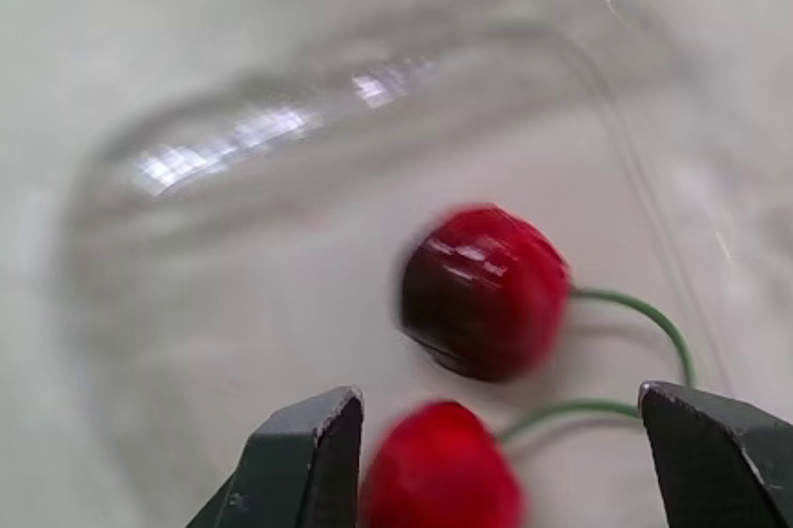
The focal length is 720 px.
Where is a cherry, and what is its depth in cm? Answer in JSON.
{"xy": [485, 279], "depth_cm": 13.0}
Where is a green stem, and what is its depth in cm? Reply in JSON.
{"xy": [607, 406], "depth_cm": 14.1}
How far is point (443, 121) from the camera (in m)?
0.141
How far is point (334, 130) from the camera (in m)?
0.141
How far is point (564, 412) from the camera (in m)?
0.141
